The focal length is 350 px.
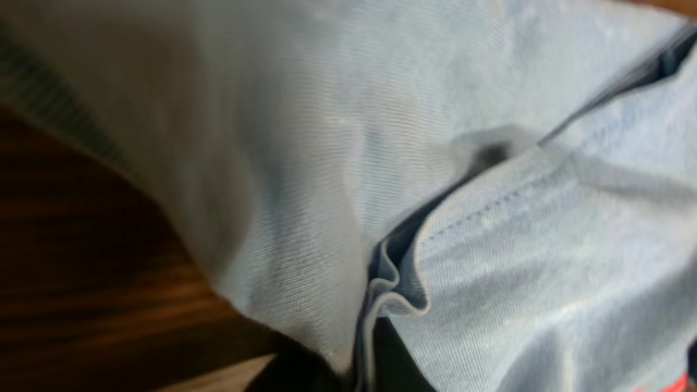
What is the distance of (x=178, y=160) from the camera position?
0.072 m

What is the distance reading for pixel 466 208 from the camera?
0.343ft

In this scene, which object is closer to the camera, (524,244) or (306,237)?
(306,237)

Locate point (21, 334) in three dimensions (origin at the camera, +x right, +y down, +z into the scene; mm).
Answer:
(-65, 27, 69)

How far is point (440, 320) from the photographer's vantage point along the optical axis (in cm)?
10.4

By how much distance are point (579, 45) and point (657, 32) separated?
1.51 inches

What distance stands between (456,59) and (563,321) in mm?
106

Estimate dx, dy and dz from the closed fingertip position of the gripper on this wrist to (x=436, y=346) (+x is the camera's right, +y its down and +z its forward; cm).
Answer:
(2.6, 1.0, 0.8)

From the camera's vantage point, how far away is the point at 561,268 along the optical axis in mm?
125

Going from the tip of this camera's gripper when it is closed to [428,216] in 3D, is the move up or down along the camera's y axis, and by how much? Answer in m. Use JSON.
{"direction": "up", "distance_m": 0.028}

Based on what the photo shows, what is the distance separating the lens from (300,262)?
80mm

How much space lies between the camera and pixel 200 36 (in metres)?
0.069

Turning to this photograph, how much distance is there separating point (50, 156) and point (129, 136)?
0.044 feet

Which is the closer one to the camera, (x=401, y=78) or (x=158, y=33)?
(x=158, y=33)

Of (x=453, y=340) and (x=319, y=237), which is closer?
(x=319, y=237)

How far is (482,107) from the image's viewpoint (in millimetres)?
103

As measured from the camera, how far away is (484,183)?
0.346ft

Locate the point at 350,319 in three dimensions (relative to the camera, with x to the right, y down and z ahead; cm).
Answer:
(0.0, 2.9, 8.4)

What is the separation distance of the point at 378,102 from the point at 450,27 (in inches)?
1.14

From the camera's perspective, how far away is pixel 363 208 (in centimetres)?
9.2

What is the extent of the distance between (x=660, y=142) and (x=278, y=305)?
0.154m

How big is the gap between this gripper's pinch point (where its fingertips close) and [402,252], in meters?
0.025

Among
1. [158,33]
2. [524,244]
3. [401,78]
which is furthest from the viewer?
[524,244]

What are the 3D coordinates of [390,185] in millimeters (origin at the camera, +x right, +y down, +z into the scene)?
(11, -3, 93)

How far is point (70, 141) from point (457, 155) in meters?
0.090

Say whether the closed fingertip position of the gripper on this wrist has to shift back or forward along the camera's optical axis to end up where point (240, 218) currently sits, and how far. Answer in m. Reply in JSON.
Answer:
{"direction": "back", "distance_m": 0.018}

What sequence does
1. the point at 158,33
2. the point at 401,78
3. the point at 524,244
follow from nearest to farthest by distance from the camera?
the point at 158,33
the point at 401,78
the point at 524,244
